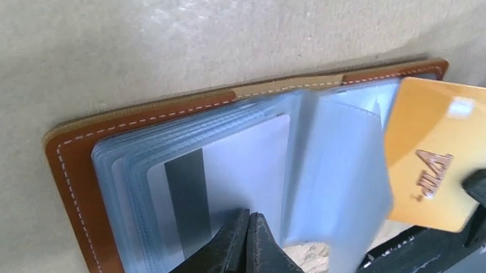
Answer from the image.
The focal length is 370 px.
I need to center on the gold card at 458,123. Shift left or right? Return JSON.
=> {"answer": "right"}
